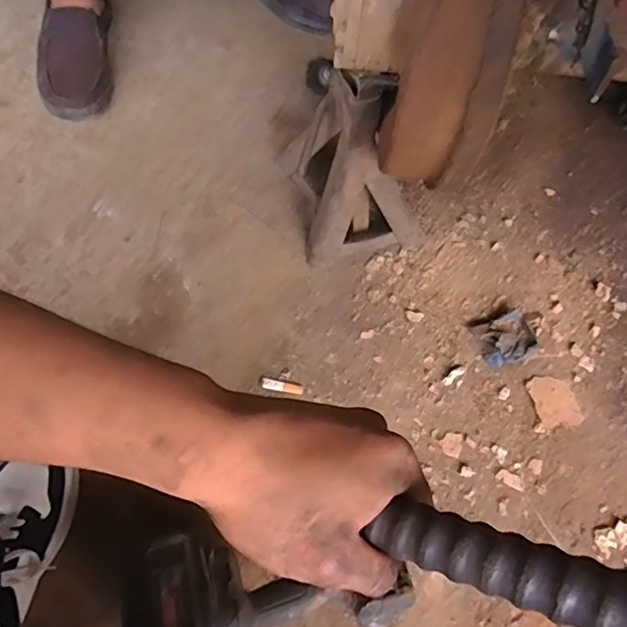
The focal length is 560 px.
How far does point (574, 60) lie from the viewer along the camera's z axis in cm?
50.6

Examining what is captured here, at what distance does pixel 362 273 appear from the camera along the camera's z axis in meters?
0.76

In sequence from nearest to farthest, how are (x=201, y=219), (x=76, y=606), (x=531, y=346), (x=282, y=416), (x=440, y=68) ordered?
(x=282, y=416)
(x=440, y=68)
(x=76, y=606)
(x=531, y=346)
(x=201, y=219)

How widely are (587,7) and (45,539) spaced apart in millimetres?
720

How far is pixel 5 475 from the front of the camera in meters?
0.59

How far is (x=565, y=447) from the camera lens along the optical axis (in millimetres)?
684

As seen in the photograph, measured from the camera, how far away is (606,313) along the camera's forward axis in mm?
758

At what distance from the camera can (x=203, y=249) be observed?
0.76 m

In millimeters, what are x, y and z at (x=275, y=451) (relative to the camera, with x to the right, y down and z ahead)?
(-16, 56, 231)

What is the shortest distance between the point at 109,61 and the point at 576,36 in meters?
0.65

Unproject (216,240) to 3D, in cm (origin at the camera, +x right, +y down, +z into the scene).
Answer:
(-13.2, -9.9, 76.9)

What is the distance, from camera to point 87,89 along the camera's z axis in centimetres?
78.6

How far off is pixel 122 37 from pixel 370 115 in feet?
1.66

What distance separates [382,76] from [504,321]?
356 mm

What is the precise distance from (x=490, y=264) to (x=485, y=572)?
2.036 ft

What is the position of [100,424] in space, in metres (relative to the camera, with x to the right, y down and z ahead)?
(-0.079, 0.041, 0.209)

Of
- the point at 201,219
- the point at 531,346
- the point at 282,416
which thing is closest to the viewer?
the point at 282,416

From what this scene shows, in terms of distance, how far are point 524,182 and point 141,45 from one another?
0.62 meters

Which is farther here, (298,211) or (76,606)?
(298,211)

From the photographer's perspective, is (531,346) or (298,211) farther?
(298,211)

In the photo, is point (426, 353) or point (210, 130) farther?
point (210, 130)

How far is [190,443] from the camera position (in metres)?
0.22

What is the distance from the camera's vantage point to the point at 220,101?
85.4 cm
